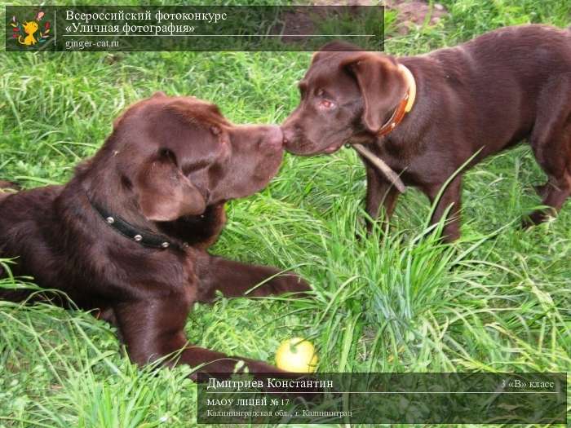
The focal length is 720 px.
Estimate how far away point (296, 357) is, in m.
3.021
